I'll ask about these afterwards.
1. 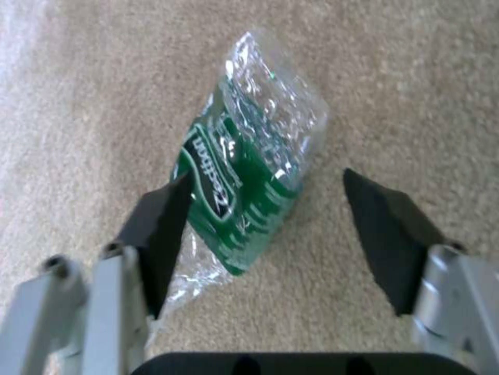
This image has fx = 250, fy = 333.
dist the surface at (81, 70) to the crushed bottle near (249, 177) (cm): 27.4
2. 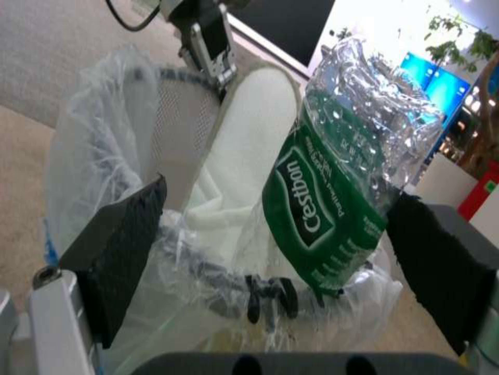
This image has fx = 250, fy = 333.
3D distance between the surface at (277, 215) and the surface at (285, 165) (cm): 1.8
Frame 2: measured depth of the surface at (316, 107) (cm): 11.3
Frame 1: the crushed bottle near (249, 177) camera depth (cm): 12.6
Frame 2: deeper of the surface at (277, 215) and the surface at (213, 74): surface at (213, 74)
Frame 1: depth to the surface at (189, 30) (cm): 21.5
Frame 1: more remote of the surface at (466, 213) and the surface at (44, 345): surface at (466, 213)
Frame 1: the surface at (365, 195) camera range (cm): 10.5
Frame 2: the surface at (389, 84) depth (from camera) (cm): 11.1
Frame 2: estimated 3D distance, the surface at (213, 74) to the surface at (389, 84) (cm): 17.9
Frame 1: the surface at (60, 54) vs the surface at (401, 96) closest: surface at (401, 96)
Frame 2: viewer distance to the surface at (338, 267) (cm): 11.3
